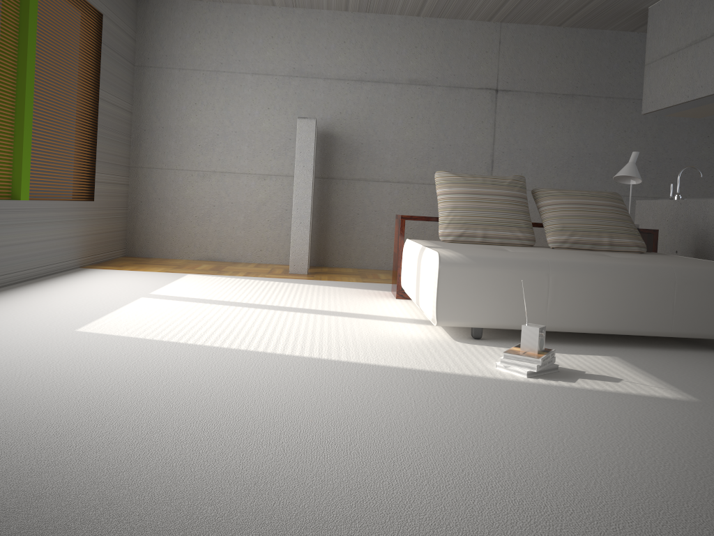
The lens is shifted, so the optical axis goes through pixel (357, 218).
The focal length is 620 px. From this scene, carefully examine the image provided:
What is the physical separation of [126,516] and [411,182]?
6.39m

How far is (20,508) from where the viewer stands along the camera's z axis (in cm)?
148

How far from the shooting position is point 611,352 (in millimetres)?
3623

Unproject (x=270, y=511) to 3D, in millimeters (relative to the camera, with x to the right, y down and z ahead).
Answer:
(-216, 729, 1536)

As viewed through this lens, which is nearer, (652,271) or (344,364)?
(344,364)

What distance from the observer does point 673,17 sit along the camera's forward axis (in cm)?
630

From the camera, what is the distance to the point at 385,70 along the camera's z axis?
760 centimetres

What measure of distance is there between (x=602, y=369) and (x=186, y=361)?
2.09 metres

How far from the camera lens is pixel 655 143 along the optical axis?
7768mm

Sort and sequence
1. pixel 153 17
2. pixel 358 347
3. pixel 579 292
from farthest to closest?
pixel 153 17
pixel 579 292
pixel 358 347

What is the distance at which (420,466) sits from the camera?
1855 mm

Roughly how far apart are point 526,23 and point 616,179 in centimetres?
287

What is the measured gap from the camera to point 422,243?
466 cm

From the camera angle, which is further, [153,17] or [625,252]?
[153,17]

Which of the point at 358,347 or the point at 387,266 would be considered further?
the point at 387,266

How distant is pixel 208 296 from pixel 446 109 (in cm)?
411

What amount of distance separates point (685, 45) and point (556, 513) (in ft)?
18.9

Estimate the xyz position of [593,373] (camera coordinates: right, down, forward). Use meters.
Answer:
(1.18, 0.78, 3.09)

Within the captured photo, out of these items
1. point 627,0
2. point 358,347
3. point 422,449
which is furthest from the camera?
point 627,0

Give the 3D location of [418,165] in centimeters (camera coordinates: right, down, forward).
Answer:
(76, -66, 764)

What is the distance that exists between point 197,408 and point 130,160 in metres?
5.83

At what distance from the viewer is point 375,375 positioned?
282 centimetres

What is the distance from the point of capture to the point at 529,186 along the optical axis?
25.3 ft
